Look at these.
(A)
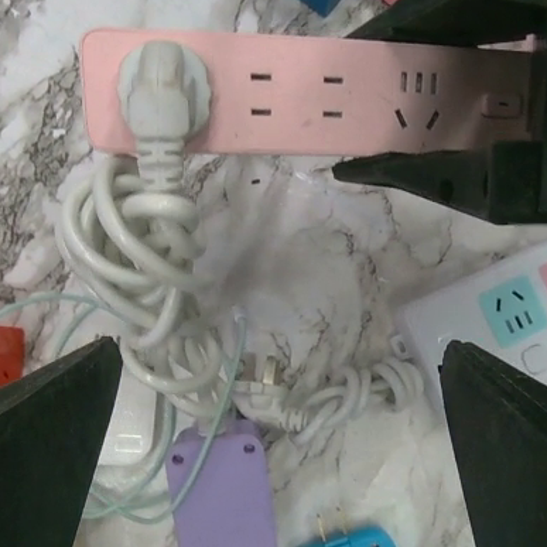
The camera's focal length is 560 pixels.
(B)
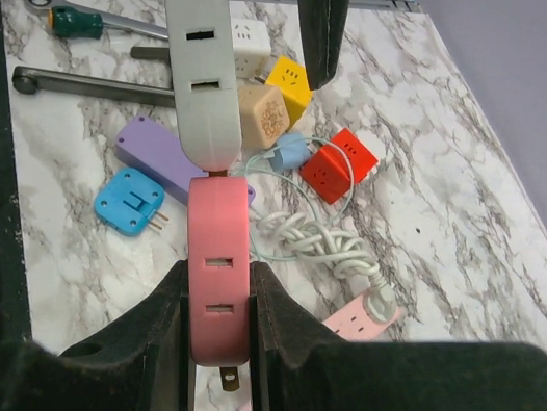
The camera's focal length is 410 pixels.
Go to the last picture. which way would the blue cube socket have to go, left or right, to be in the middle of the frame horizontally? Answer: right
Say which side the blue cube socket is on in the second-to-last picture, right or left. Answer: right
